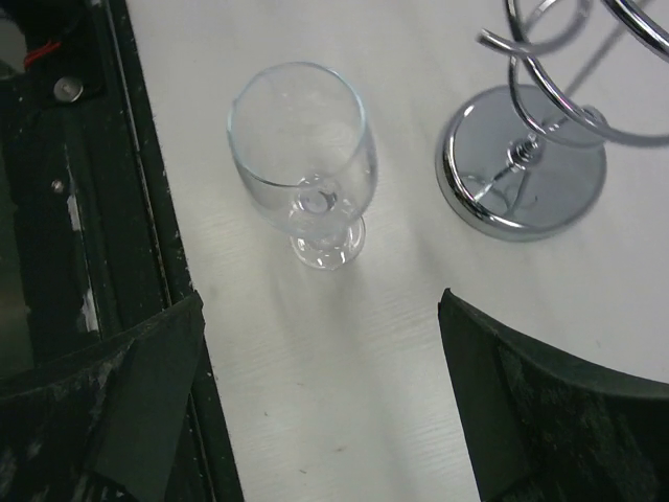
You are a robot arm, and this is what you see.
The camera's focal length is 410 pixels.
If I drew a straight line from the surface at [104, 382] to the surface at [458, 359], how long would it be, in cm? 9.7
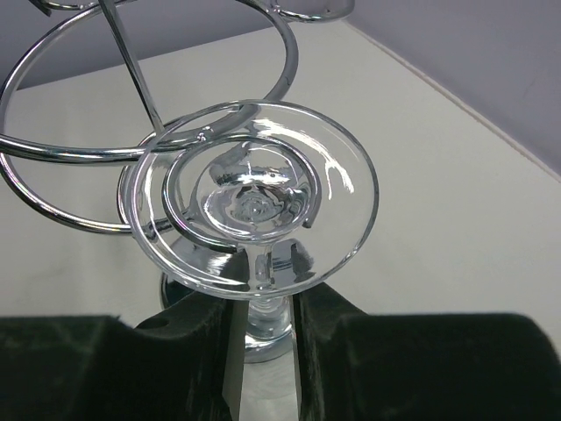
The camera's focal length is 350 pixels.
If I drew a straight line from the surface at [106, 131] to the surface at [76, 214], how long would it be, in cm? 16.3
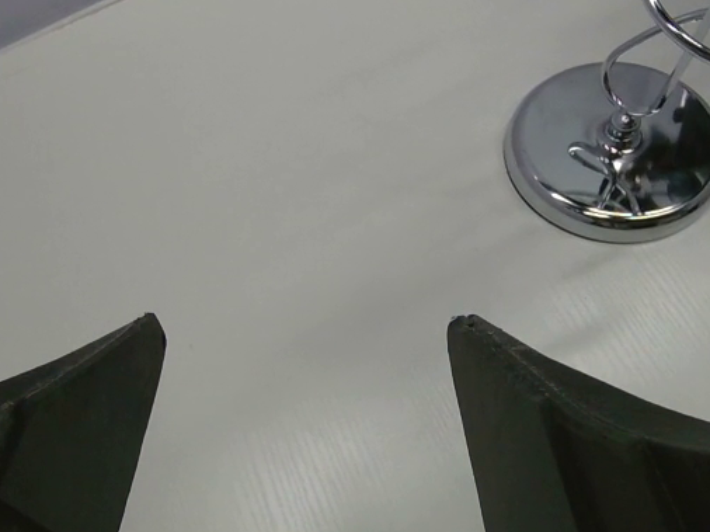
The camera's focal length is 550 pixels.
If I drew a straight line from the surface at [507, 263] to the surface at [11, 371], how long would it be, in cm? 36.9
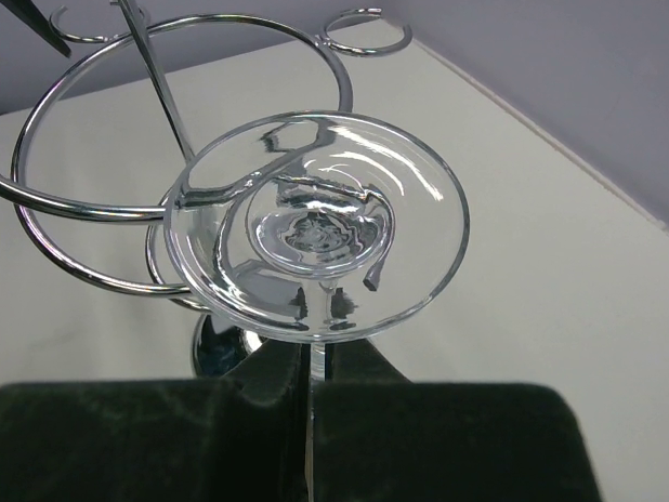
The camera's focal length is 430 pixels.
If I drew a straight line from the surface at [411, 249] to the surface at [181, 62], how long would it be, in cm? 74.9
